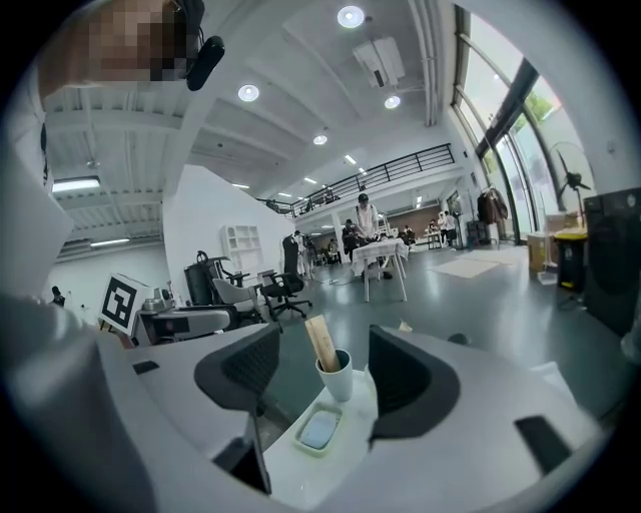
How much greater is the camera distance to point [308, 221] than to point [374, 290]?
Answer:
About 4.67 meters.
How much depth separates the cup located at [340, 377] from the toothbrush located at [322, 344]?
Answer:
About 0.05 meters.
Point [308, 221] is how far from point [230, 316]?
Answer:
About 7.04 meters.
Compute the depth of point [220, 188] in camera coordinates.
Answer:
About 3.41 meters.
